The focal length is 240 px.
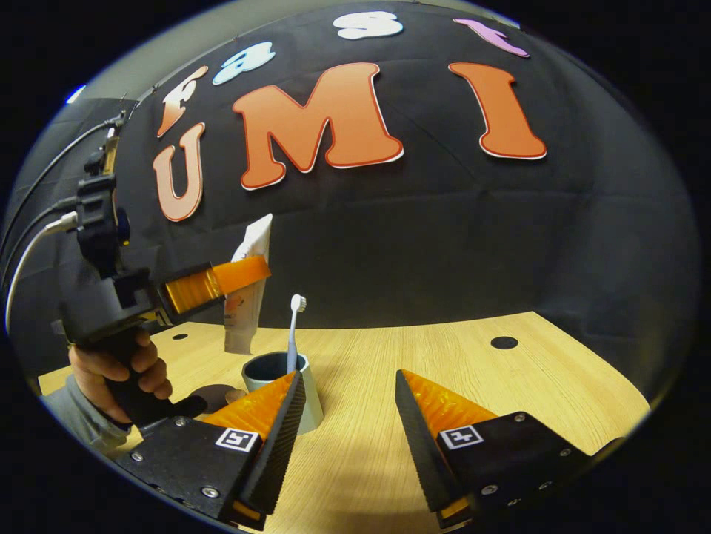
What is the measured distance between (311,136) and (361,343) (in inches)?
19.24

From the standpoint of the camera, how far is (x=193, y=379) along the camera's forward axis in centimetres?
32.3

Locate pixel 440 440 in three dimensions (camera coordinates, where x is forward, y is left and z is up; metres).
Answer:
(0.062, -0.033, -0.073)

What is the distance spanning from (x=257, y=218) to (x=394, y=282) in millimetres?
347

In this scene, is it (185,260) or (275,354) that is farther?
(185,260)

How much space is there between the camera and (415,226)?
438mm

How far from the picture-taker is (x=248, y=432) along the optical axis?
0.062m

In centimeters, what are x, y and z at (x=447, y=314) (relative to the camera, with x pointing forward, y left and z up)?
(49.0, -20.5, -11.8)

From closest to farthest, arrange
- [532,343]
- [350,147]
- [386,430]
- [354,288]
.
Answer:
[386,430] < [532,343] < [350,147] < [354,288]

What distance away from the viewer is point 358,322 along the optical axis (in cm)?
54.4

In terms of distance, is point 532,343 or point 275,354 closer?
point 275,354

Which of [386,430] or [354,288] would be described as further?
[354,288]

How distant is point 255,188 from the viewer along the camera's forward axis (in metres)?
0.472

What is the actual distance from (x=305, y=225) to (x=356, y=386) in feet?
1.189

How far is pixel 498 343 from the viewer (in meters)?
0.353

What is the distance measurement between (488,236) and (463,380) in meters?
0.299

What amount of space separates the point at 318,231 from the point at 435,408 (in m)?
0.440

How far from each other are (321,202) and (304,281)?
0.205 metres

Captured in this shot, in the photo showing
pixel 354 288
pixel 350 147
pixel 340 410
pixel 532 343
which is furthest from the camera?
pixel 354 288

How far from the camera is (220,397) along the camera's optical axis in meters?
0.272

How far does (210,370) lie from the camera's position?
0.367 meters

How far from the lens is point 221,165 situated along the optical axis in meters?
0.468

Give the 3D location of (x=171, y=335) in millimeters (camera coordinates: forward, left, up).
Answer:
(569, 594, -249)
